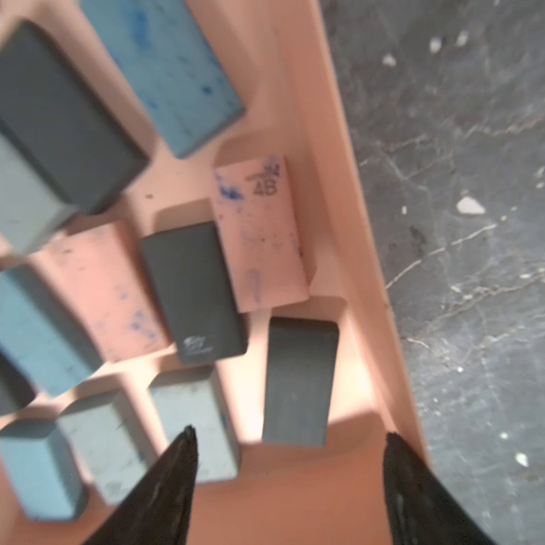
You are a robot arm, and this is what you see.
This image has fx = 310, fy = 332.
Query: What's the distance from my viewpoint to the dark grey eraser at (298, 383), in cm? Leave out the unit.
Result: 11.7
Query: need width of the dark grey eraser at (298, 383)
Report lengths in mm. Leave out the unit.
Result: 26
